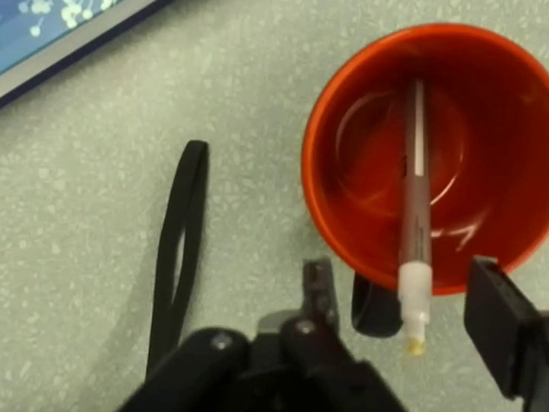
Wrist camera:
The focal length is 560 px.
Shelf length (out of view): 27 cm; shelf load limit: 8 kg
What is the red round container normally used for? Holding drinks or food
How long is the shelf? 27 cm
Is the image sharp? No, the image is somewhat soft and blurry.
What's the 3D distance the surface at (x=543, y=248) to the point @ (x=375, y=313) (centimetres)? It comes to 10.5cm.
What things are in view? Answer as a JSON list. ["red cup or bowl", "pen or marker", "black strap or loop", "black gripper", "speckled surface", "blue object with a light border"]
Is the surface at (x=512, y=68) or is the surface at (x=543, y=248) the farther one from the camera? The surface at (x=543, y=248) is farther.
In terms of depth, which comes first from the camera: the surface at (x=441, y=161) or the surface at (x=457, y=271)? That would be the surface at (x=457, y=271).
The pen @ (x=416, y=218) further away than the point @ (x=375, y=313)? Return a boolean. false
